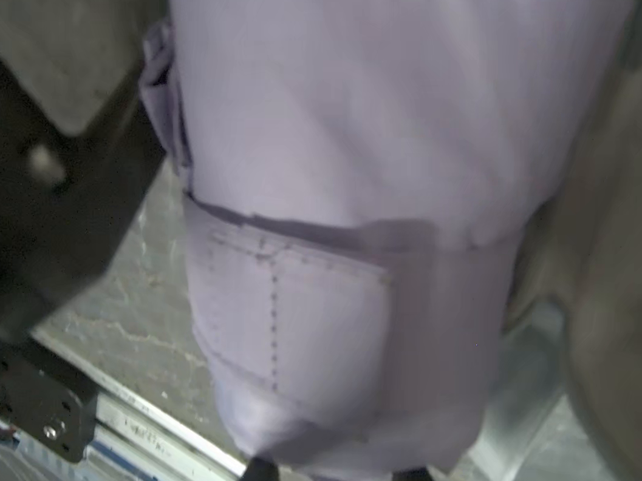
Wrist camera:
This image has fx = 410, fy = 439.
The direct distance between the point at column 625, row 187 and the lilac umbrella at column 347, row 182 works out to 7.4 cm.
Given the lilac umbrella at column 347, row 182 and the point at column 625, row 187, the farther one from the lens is the point at column 625, row 187.
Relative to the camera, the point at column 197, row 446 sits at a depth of 20.9 cm.
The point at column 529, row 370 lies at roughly 12.0 cm from the camera.
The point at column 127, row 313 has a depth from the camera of 18.0 cm.
